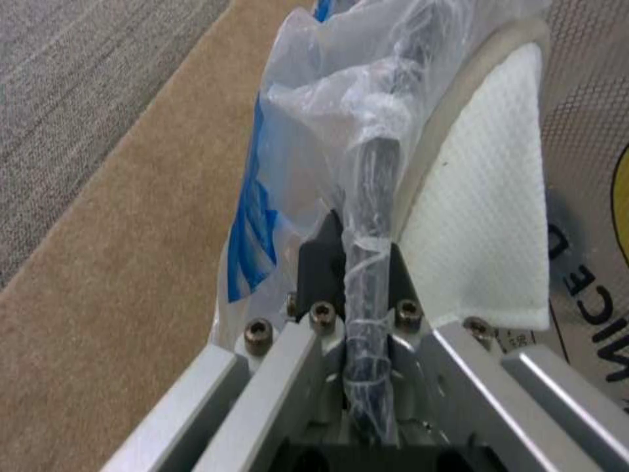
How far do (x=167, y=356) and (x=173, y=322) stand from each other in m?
0.028

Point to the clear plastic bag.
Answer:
(327, 111)

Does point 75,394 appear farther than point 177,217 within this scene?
No

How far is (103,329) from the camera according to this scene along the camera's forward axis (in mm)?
336

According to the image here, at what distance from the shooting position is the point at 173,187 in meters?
0.419

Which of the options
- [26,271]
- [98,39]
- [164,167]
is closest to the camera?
[26,271]

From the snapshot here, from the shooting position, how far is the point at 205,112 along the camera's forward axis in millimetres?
478

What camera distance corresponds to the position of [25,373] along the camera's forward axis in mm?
307

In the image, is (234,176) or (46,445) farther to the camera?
(234,176)

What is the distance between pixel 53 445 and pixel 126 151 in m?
0.267

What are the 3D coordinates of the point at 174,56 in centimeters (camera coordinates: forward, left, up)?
(51.6, 22.5, 21.7)

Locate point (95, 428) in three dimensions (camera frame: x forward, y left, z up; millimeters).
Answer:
(301, 207, -138)

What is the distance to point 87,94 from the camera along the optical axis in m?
0.453

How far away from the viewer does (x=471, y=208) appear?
0.455ft

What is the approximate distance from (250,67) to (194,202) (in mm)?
221

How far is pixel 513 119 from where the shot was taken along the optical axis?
5.00 inches

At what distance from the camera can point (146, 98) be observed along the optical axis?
18.49 inches
